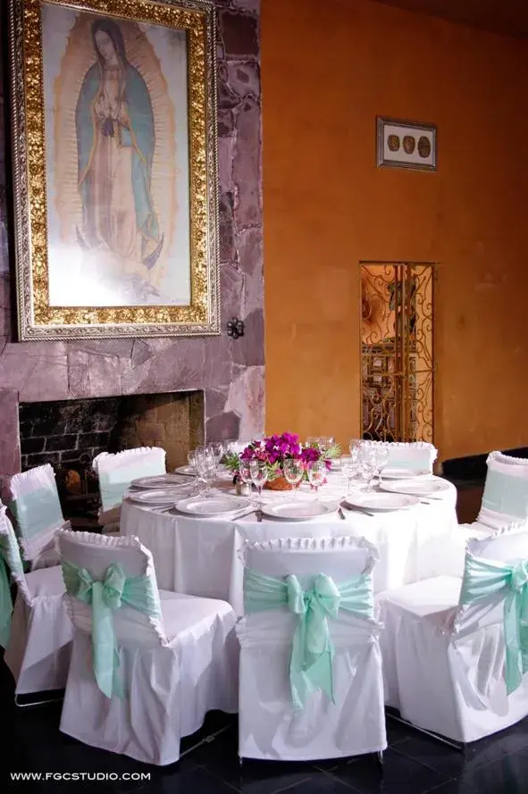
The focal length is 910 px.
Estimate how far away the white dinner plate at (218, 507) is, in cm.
377.3
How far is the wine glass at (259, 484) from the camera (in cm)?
374.0
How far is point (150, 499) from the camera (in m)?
3.95
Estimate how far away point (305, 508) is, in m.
3.68
